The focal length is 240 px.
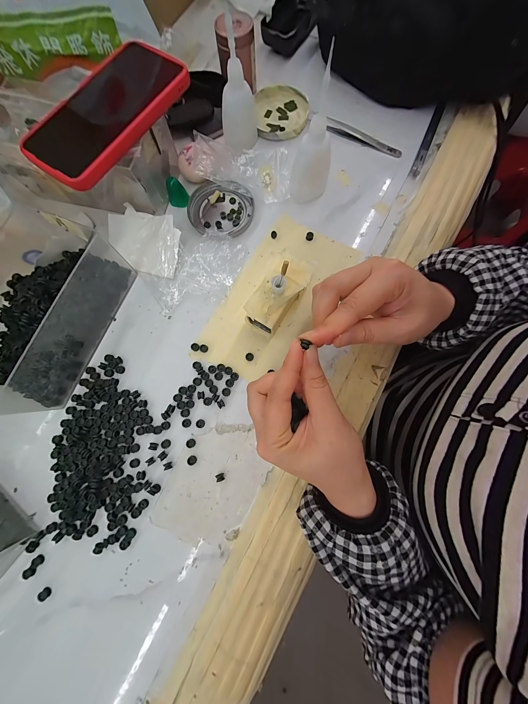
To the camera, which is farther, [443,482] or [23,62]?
[23,62]

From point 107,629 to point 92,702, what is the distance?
0.05 m

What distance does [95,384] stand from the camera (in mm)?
258

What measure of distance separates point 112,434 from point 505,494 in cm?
32.4

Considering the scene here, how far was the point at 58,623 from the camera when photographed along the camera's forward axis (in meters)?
0.22

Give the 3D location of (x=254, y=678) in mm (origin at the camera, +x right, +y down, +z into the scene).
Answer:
(-8, 282, 209)

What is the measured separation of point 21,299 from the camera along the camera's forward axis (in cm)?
23.2

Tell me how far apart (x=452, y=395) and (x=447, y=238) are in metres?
0.19

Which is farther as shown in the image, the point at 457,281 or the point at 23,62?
the point at 23,62

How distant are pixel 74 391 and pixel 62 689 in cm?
25.3

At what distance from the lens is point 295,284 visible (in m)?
0.24

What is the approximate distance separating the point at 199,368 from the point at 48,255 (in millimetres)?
211

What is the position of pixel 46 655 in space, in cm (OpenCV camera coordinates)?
(-19.2, 26.8, 21.3)

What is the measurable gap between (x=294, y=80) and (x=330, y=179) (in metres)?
0.20

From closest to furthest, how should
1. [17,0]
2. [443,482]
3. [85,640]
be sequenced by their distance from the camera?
[443,482] → [85,640] → [17,0]

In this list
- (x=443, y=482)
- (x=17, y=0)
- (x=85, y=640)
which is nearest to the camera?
(x=443, y=482)

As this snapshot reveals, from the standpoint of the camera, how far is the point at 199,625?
21.7 cm

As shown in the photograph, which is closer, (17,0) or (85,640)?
(85,640)

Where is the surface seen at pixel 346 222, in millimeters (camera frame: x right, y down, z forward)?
(100, -157, 294)

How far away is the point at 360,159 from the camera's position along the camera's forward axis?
0.31 meters

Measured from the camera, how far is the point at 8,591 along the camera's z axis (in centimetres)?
22.4

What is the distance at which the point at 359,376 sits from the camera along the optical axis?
256mm

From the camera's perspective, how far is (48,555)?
232mm
